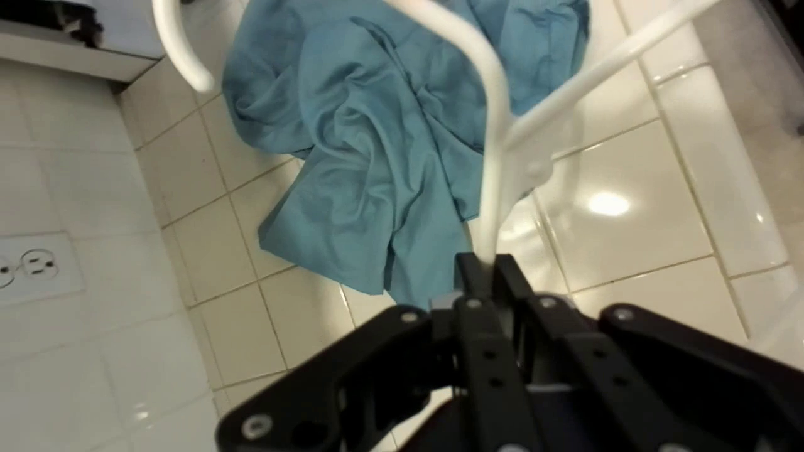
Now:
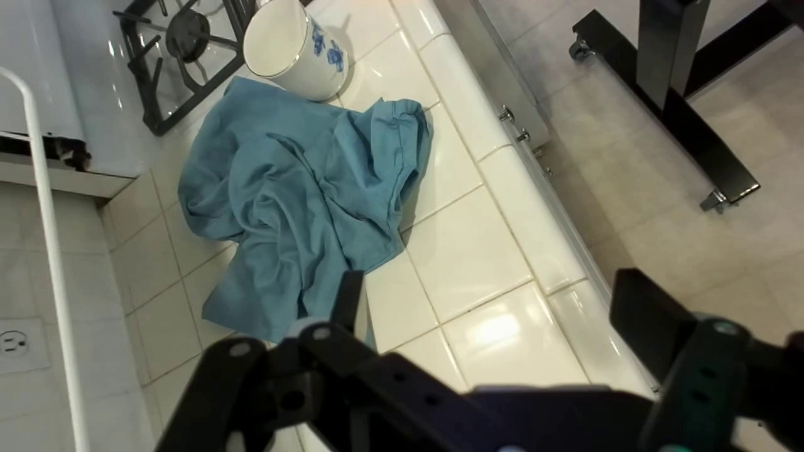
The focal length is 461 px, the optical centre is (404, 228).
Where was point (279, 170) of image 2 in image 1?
[368, 72]
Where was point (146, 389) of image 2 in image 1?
[192, 311]
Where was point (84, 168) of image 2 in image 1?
[95, 44]
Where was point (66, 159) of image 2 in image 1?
[72, 31]
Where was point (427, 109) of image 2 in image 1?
[590, 1]
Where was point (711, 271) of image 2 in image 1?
[788, 201]
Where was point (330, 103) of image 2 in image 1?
out of view
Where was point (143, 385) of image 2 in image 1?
[188, 307]
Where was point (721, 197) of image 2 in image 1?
out of view
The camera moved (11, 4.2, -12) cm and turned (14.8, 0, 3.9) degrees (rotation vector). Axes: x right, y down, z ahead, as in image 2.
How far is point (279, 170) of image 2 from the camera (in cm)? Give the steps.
In image 1: (368, 72)
Lens distortion: small
With the camera's turn undone = (368, 72) rotated by (-14.8, 0, -3.9) degrees = (364, 199)
Shift in x = 364 - 279 = 85 px
Pixels from centre = 364 - 404 = -40 px
Depth = (focal length × move right - pixels from centre × move ahead) / shift = (461 × 11 - (-40) × (-12)) / 85 = (5071 - 480) / 85 = 4591 / 85 = 54.0 cm
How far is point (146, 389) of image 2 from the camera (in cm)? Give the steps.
In image 1: (192, 311)
Lens distortion: small
With the camera's turn undone = (192, 311) rotated by (-14.8, 0, -3.9) degrees = (184, 459)
Shift in y = 459 - 389 = 70 px
Pixels from centre = 459 - 228 = 231 px
Depth = (focal length × move down - pixels from centre × move ahead) / shift = (461 × 4.2 - 231 × (-12)) / 70 = (1936.2 - (-2772)) / 70 = 4708.2 / 70 = 67.3 cm
